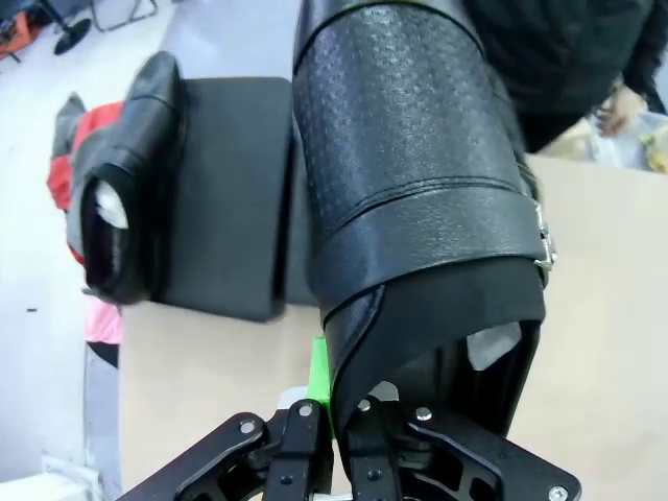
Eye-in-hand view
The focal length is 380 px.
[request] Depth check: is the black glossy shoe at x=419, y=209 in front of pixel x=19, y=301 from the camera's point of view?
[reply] yes
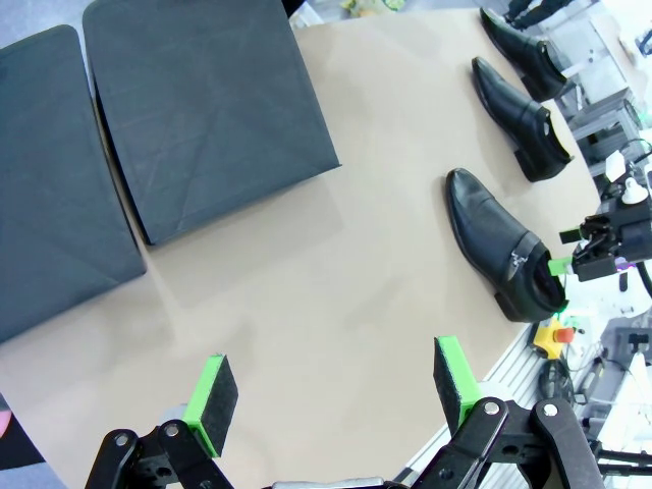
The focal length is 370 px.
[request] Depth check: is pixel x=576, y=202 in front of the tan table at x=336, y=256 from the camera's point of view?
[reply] no
